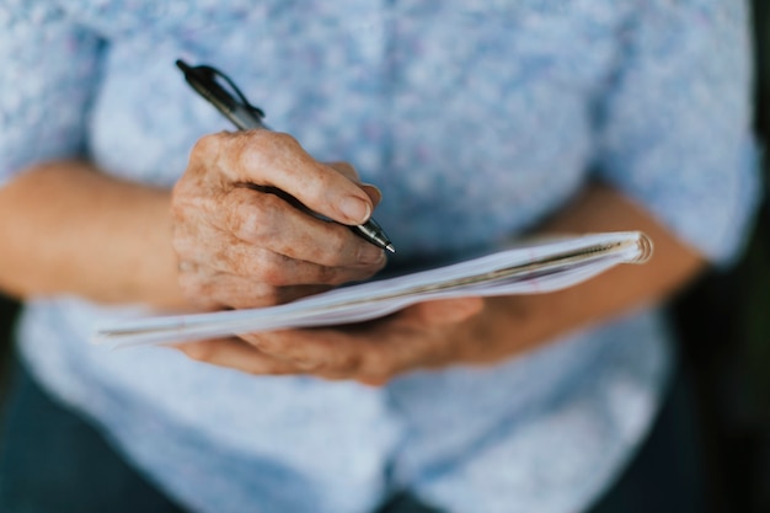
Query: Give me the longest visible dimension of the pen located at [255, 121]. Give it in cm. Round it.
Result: 14 centimeters
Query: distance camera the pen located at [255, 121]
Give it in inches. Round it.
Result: 22 inches
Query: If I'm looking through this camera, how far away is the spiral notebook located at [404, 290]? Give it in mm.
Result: 479 millimeters
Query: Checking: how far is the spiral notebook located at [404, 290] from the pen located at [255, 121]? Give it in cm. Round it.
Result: 13 centimeters
